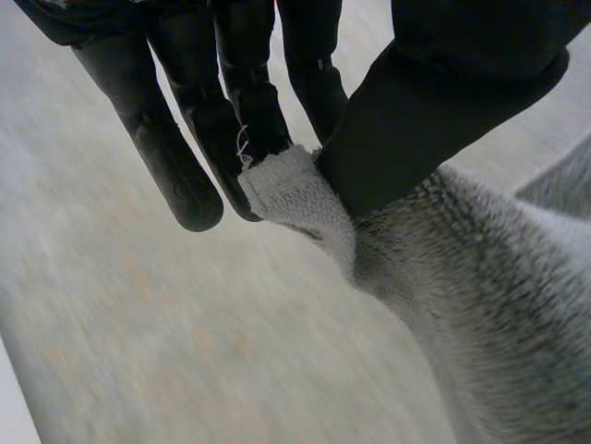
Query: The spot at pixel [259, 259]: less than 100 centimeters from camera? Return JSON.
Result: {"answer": true}
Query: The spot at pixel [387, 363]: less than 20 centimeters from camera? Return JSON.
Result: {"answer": false}
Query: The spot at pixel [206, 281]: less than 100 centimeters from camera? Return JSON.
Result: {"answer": true}
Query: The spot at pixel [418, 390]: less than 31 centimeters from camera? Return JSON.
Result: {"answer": false}
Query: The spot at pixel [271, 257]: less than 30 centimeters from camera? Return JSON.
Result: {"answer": false}
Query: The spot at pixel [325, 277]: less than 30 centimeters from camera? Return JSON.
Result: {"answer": false}
